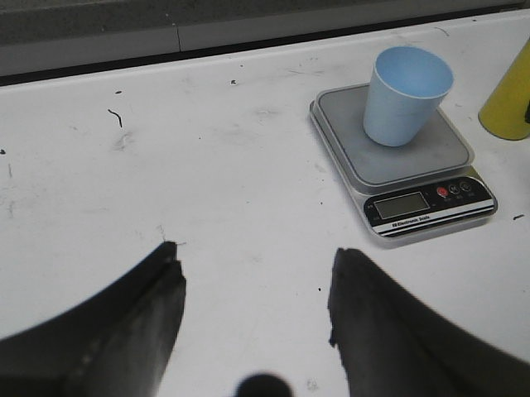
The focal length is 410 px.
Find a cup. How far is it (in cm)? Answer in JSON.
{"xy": [411, 82], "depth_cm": 43.0}
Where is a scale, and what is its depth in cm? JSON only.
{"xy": [418, 190], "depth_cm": 42.8}
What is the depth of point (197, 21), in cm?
52.7
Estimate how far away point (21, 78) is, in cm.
52.3
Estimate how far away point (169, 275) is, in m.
0.104
